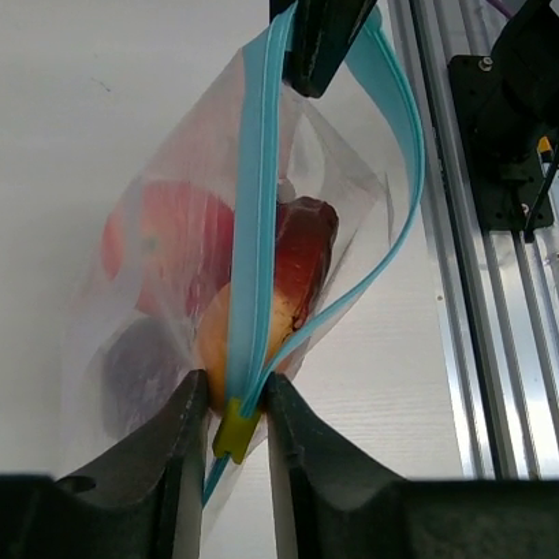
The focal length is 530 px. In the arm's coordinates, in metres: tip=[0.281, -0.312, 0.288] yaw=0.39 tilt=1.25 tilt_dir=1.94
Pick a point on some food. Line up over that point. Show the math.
Food: pixel (305, 219)
Going straight down, the gripper lands at: (241, 388)
Gap right in the image ≈ 0.018 m
Gap up in the image ≈ 0.048 m
Image right, in the arm's axes = (cos(yaw), sin(yaw)) = (cos(0.39), sin(0.39)) = (0.925, 0.380)
Image up, in the arm's axes = (-sin(yaw), cos(yaw)) = (-0.380, 0.925)
Move = gap right × image right + gap up × image up = 0.018 × (0.925, 0.380) + 0.048 × (-0.380, 0.925) = (-0.002, 0.051) m
Goal = tip + move = (0.281, -0.312) + (-0.002, 0.051) = (0.279, -0.261) m
Distance to move = √((-0.002)² + 0.051²) = 0.051 m
Lined up to begin with (within 0.02 m)? 0.051 ≥ 0.02, so no
